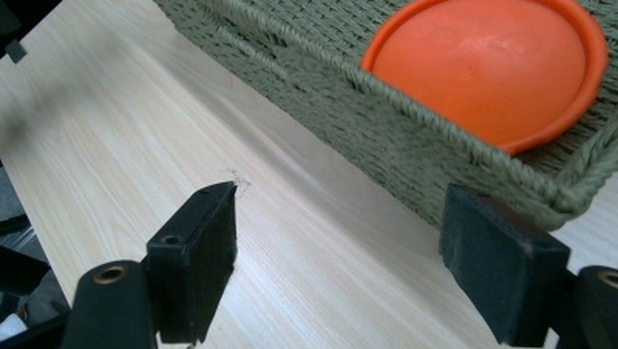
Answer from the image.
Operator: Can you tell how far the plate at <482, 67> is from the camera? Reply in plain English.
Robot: The photo places the plate at <482, 67> at a depth of 22.9cm.
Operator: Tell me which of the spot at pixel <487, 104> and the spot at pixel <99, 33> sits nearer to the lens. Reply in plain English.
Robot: In this photo, of the spot at pixel <487, 104> and the spot at pixel <99, 33>, the one closer to the camera is the spot at pixel <487, 104>.
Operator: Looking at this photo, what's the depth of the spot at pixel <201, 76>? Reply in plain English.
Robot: From where the picture was taken, the spot at pixel <201, 76> is about 33.9cm away.
